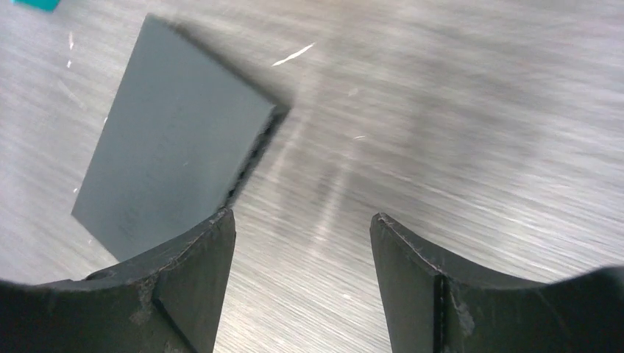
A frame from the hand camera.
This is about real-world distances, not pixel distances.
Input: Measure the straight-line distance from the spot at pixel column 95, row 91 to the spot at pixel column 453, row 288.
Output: Approx. 27.6 cm
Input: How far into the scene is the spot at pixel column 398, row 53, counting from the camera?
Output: Approx. 16.3 cm
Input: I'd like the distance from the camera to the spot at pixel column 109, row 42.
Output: Approx. 22.9 cm
